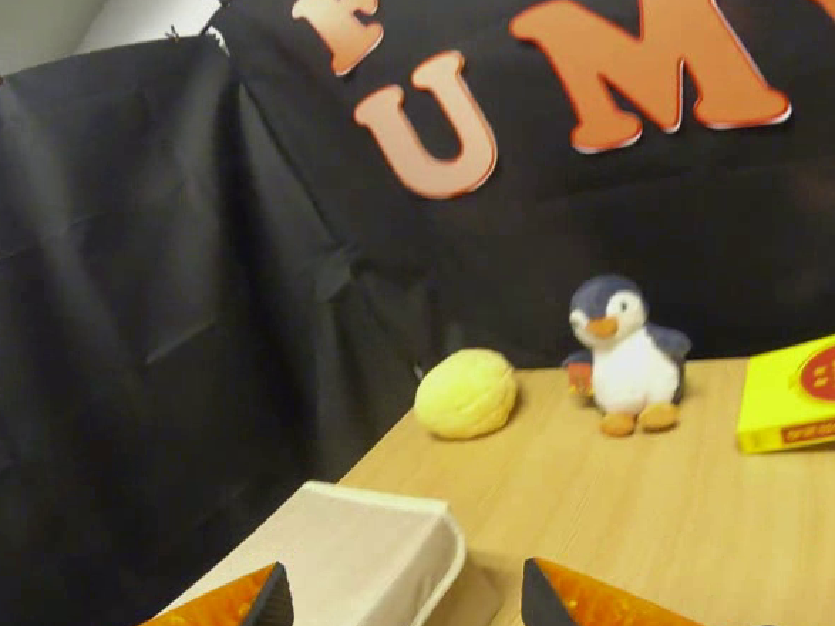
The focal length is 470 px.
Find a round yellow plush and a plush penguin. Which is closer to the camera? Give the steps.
Round yellow plush: pixel (471, 386), depth ≈ 71.4 cm
Plush penguin: pixel (629, 364), depth ≈ 57.9 cm
Compare the depths: 57.9 < 71.4
Answer: plush penguin
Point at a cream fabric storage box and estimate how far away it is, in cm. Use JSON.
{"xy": [394, 603], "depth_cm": 29.7}
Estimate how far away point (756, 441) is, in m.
0.42
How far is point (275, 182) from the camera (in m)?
1.06
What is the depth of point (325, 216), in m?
1.14
